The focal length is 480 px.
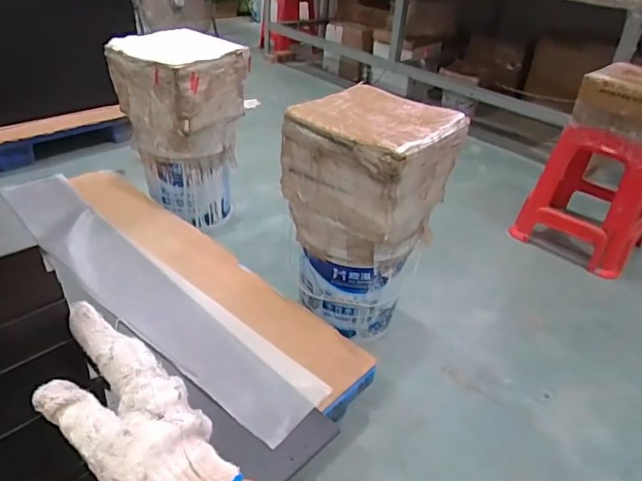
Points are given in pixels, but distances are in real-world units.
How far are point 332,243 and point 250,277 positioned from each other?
10.50 inches

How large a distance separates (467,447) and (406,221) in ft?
1.749

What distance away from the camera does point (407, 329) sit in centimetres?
136.2

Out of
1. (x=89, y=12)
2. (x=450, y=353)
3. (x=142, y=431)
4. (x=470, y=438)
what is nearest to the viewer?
(x=142, y=431)

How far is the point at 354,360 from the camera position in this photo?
105.2cm

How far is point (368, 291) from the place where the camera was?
3.944 ft

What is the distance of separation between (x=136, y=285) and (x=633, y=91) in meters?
1.639

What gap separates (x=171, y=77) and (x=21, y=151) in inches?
38.16

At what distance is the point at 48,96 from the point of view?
78.63 inches

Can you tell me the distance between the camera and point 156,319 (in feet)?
3.489

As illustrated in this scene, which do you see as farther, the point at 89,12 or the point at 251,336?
the point at 89,12

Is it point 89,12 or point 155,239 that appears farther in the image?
point 89,12

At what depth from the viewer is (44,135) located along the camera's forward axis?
199.3cm

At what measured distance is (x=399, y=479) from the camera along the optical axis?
1020 mm

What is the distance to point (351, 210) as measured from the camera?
104.2 centimetres

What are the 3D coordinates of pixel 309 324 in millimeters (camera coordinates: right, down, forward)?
(-27, 195, 1107)

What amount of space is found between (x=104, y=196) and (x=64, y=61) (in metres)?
0.898

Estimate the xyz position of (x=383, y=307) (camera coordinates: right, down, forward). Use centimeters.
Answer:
(16.8, 18.1, 128.2)

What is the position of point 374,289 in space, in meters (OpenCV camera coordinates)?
(0.136, 0.123, 1.207)

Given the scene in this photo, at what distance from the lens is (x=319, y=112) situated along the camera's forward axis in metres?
1.037

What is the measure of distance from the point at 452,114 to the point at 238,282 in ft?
2.191

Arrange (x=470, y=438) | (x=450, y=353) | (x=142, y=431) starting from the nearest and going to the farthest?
(x=142, y=431), (x=470, y=438), (x=450, y=353)

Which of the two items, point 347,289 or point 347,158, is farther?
point 347,289
